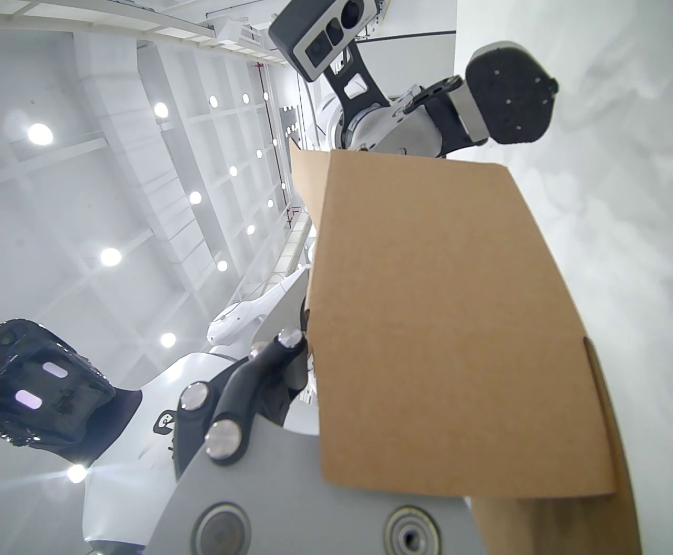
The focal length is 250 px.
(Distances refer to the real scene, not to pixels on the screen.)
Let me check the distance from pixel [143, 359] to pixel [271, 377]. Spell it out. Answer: five hundred twelve centimetres
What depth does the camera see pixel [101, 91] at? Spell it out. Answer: three hundred thirty-five centimetres
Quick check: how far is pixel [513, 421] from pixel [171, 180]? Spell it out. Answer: five hundred sixty centimetres
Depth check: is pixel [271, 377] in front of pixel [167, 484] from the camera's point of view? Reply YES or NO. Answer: YES
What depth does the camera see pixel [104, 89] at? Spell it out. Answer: three hundred thirty-nine centimetres
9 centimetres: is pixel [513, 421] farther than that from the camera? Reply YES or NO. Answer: NO
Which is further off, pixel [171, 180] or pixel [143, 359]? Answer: pixel [171, 180]
